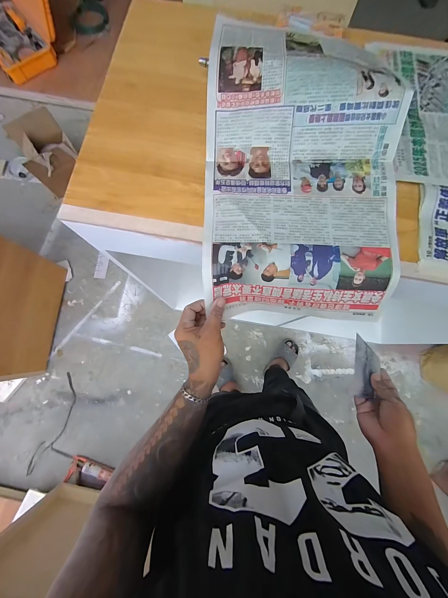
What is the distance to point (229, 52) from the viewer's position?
1.267ft

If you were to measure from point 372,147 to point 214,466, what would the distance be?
55.9 cm

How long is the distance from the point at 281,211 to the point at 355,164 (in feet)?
0.516

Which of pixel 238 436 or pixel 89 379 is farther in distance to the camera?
pixel 89 379

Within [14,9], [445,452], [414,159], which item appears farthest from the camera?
[14,9]

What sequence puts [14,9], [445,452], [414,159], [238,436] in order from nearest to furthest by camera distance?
1. [238,436]
2. [414,159]
3. [445,452]
4. [14,9]

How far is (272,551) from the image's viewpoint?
0.672 ft

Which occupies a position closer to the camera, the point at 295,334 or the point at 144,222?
the point at 144,222

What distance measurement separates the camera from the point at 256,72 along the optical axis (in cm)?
37.7

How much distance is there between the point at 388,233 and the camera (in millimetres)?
380

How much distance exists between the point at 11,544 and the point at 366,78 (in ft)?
5.103

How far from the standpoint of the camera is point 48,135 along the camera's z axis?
1.370 m

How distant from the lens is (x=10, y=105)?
1568mm

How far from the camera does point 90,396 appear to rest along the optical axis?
1228mm

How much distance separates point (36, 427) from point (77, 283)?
2.565 feet

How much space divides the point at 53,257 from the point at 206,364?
4.859 ft

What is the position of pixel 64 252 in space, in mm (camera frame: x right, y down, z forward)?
(-952, -277, 1372)

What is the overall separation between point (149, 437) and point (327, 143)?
0.552 metres

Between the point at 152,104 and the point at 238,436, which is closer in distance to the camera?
the point at 238,436

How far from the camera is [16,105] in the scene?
61.64 inches

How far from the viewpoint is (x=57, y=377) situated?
1.256m

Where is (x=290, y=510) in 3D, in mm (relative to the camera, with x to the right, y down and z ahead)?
(71, 227, 247)

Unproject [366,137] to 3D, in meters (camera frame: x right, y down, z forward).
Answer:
(0.236, -0.267, 0.381)
